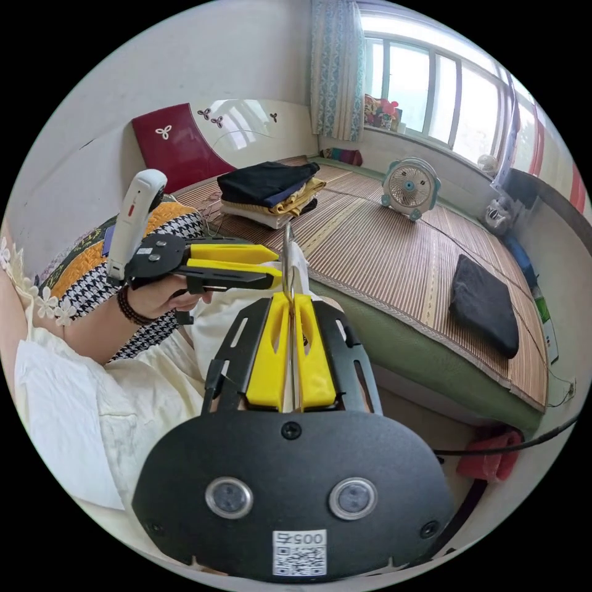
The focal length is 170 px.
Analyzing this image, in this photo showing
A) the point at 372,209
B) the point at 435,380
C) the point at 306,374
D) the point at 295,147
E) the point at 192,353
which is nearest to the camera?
the point at 306,374

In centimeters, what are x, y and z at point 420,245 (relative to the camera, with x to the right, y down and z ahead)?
(54.4, -23.6, 62.9)

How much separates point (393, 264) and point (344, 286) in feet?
0.725

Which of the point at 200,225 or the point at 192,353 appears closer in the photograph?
the point at 192,353

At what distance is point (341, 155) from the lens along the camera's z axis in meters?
1.515

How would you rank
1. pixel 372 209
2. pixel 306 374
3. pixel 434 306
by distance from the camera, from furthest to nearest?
pixel 372 209
pixel 434 306
pixel 306 374

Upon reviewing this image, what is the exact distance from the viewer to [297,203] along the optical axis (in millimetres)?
588

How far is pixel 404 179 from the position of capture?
686 millimetres

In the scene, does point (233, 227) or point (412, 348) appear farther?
point (233, 227)

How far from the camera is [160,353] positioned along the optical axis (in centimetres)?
28.5

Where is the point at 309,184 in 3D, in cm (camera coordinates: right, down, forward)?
(4.8, -47.8, 62.7)

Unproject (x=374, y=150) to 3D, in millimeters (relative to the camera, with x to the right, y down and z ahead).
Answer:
(818, -1573, 1323)

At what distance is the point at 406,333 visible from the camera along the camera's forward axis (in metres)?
0.412

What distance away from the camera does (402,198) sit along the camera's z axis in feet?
2.451

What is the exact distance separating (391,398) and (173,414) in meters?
0.949

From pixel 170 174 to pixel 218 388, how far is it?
3.825 ft

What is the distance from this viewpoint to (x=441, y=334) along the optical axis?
0.383 meters

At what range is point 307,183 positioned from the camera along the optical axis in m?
0.627

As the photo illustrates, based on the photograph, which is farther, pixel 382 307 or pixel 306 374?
pixel 382 307

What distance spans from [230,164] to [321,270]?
41.93 inches

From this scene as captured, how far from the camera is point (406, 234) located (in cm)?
67.8

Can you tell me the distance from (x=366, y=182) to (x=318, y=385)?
5.116ft

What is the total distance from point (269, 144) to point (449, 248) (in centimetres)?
150.4
